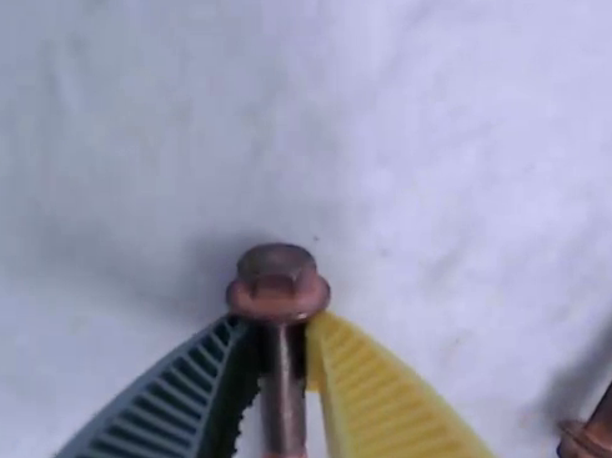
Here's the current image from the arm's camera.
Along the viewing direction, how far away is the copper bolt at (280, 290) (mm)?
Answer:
I'd say 114 mm.
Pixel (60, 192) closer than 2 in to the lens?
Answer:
No
